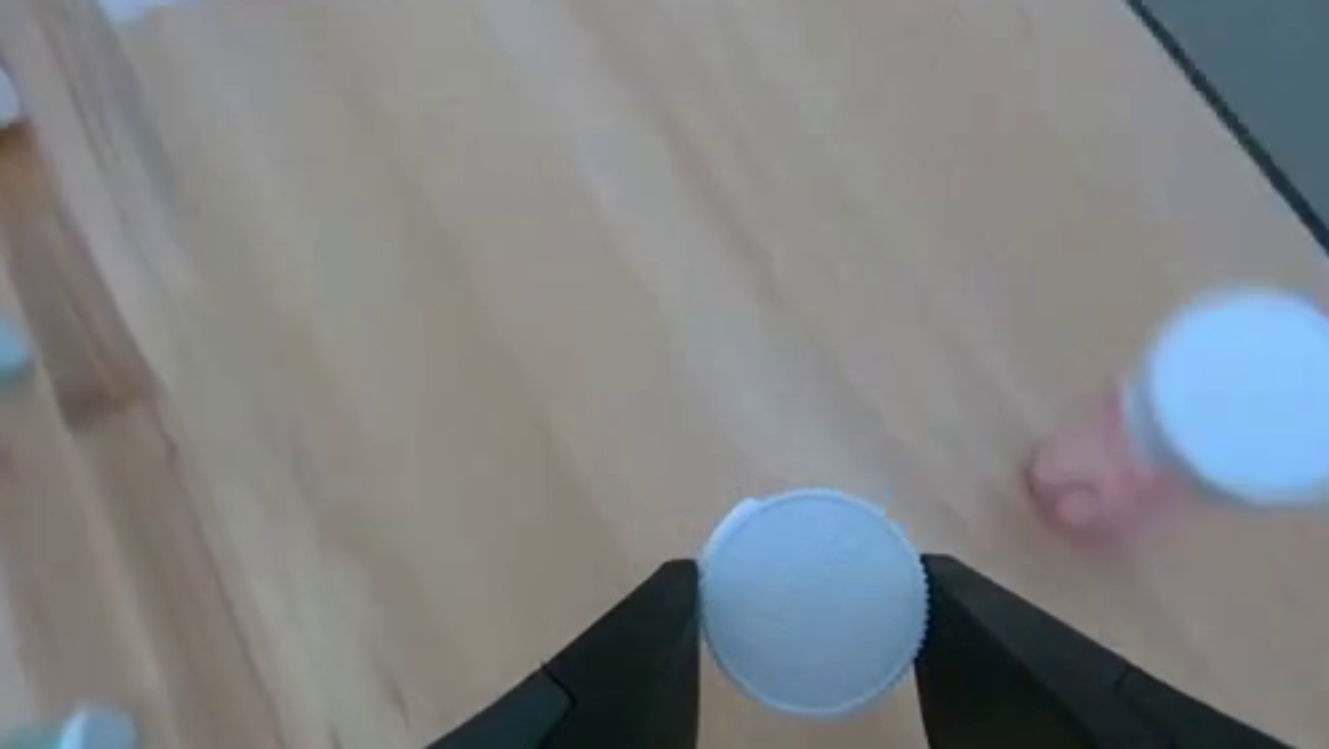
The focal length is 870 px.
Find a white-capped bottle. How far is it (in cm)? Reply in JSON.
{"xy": [814, 600], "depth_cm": 10.0}
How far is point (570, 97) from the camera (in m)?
0.186
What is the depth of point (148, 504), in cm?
32.7
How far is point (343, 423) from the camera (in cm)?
17.5
